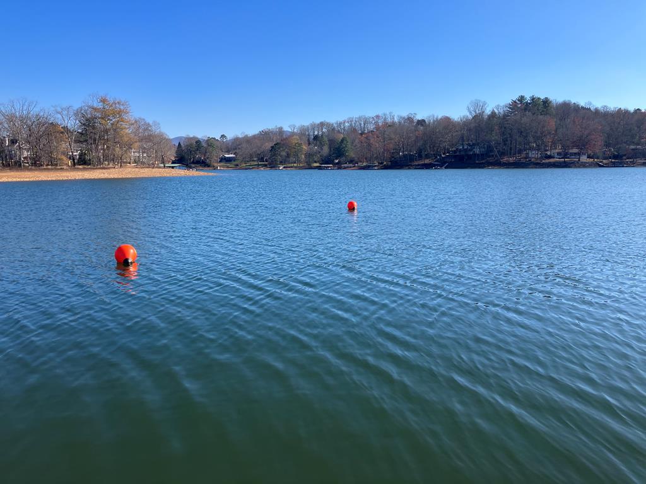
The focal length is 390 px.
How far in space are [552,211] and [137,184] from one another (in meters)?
70.3

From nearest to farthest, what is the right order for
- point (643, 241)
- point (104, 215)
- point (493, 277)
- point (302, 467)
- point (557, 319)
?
point (302, 467) → point (557, 319) → point (493, 277) → point (643, 241) → point (104, 215)

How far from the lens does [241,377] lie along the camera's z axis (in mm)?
8445

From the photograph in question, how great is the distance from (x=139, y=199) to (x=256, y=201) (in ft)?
49.3

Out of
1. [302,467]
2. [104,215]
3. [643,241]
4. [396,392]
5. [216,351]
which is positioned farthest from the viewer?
[104,215]

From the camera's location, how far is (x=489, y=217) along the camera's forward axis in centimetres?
3005

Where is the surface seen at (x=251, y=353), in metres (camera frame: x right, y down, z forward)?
(-1.75, 2.74, 9.45)

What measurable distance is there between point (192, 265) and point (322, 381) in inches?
432

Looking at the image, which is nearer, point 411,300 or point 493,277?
point 411,300

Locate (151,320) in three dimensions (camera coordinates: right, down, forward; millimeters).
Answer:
(-5103, 2331, 11477)

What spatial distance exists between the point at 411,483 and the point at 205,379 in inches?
186

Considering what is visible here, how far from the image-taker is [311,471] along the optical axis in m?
5.91

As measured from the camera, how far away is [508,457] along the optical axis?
6148 mm

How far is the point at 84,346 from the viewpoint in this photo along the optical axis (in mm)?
9898

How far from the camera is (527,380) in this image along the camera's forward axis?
8.25 m

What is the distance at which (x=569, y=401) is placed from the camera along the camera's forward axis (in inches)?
299

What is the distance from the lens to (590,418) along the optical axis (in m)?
7.09

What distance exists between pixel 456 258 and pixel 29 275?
1852 centimetres

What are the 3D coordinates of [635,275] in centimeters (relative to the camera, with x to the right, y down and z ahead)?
(1220, 132, 1509)

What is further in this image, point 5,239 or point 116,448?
point 5,239

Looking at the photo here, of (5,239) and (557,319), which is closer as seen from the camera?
(557,319)

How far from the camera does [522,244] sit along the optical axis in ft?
68.4

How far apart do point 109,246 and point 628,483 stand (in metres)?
22.9
